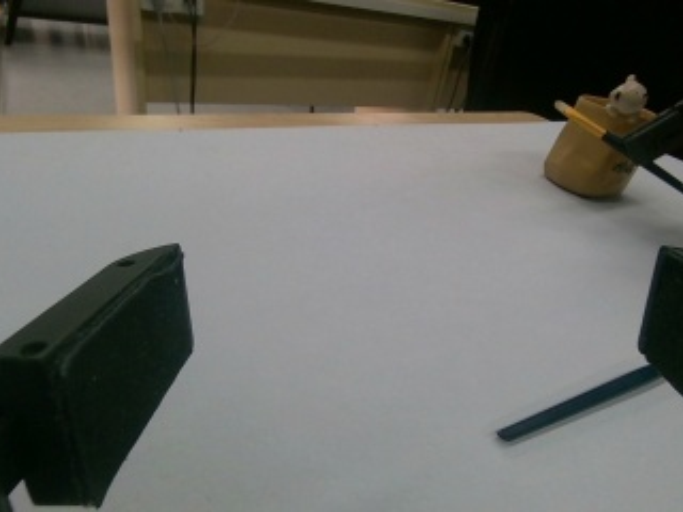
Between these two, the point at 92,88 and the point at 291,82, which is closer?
the point at 291,82

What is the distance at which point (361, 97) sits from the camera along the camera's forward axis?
6.091ft

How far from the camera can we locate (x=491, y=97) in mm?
1554

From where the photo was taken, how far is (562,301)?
26.8 cm

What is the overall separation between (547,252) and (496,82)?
1393mm

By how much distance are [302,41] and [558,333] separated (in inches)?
63.21

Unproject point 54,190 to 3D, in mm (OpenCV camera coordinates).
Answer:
(-169, -38, 281)

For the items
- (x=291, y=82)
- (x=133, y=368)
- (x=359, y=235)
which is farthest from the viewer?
(x=291, y=82)

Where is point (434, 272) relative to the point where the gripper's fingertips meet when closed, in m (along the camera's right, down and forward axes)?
(0.040, 0.008, 0.164)

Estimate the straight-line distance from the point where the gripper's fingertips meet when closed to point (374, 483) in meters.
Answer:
0.091

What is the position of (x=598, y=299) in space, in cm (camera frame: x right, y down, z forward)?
(15.9, 2.7, 27.7)

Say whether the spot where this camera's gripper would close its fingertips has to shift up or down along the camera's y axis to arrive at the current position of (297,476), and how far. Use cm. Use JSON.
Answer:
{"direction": "down", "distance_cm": 7.3}

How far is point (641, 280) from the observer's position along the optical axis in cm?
30.4

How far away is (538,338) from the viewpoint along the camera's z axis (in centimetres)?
23.7

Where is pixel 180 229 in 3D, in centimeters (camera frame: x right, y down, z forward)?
(-9.1, -1.5, 26.9)

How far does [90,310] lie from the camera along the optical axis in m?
0.068

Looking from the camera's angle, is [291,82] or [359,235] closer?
[359,235]

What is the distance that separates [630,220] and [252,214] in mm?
320

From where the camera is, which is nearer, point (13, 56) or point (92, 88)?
point (92, 88)

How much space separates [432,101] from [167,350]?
210.4 centimetres

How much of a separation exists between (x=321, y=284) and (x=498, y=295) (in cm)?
10.3

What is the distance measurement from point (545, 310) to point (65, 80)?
2.899 metres

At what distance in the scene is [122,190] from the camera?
29.5 cm

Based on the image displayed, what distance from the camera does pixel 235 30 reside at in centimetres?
149.2

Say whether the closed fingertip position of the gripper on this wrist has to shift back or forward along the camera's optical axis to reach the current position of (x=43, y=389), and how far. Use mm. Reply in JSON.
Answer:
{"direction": "back", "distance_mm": 53}

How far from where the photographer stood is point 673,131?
322 millimetres

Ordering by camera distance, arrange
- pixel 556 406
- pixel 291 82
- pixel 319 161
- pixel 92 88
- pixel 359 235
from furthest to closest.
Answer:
pixel 92 88
pixel 291 82
pixel 319 161
pixel 359 235
pixel 556 406
